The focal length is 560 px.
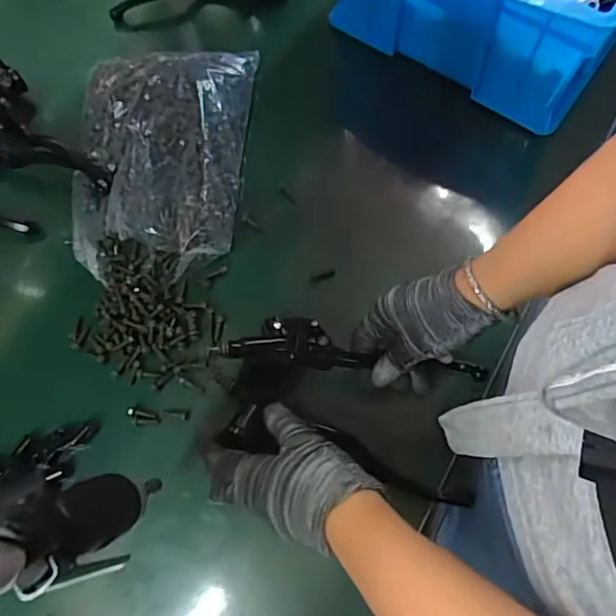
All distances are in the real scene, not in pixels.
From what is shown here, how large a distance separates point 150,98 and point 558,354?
518 millimetres

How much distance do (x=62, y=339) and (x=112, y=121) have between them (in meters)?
0.744

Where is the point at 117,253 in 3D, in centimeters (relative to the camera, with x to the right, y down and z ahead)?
(-20.1, -5.7, 58.7)

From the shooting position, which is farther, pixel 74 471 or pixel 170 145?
pixel 170 145

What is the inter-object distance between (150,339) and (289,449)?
0.681ft

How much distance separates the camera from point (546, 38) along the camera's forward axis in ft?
1.691

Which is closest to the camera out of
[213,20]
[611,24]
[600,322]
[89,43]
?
[600,322]

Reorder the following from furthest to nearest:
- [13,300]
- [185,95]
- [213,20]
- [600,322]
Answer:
1. [13,300]
2. [213,20]
3. [185,95]
4. [600,322]

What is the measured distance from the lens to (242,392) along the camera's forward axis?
48.8 cm

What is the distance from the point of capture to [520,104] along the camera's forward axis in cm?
59.6

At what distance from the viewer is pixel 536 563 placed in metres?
0.327

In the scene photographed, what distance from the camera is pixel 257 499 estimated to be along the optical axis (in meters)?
0.439

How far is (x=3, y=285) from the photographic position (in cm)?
112.6

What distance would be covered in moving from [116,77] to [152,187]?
0.419 ft

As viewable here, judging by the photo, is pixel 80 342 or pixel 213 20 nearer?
pixel 80 342

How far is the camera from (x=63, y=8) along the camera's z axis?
2.513 feet

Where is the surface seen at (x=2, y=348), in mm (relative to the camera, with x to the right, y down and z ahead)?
(-626, 83, 1143)

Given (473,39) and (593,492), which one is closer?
(593,492)

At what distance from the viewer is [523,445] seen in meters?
0.315

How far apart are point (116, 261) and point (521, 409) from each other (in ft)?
1.417

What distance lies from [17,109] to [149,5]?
20.3 centimetres

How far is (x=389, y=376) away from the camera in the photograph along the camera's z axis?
1.627 ft

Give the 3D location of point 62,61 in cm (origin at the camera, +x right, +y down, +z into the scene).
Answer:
(-34.3, -34.4, 78.0)
